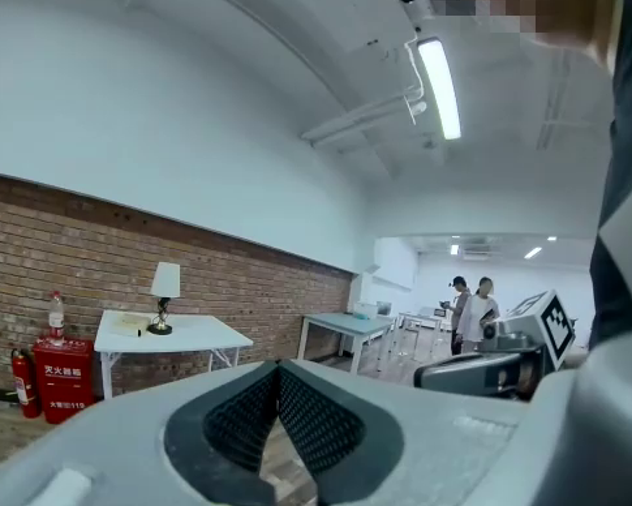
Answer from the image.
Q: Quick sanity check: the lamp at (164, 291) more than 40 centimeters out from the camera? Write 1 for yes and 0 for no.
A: 1
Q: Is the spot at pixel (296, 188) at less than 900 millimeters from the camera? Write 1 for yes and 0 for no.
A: 0
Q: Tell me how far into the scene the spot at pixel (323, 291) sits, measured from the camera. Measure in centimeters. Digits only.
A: 272.0
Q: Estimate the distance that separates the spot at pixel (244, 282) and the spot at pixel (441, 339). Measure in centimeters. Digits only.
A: 615.1
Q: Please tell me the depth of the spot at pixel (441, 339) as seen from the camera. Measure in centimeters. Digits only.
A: 525.4
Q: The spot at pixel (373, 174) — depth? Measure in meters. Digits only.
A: 3.332
